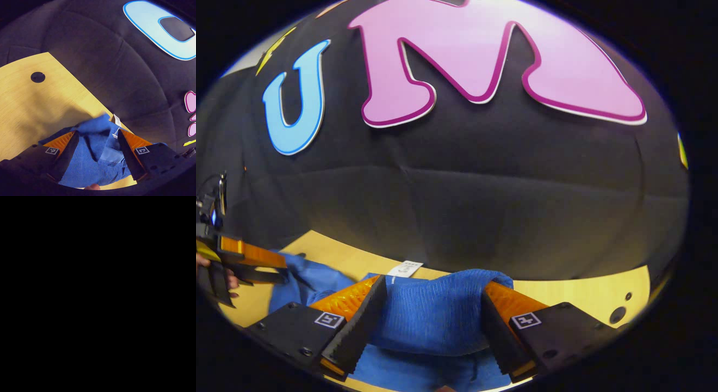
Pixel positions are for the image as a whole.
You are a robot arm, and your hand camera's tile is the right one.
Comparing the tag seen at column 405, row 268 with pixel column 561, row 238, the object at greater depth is the tag seen at column 405, row 268.
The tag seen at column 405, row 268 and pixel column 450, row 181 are 245 mm apart.
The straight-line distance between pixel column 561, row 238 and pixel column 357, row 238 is 511 mm.
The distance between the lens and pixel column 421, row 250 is 386 mm.
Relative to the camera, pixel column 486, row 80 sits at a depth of 173 mm.
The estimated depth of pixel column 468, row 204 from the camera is 296 mm.
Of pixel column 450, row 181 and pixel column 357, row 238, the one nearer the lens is pixel column 450, row 181.
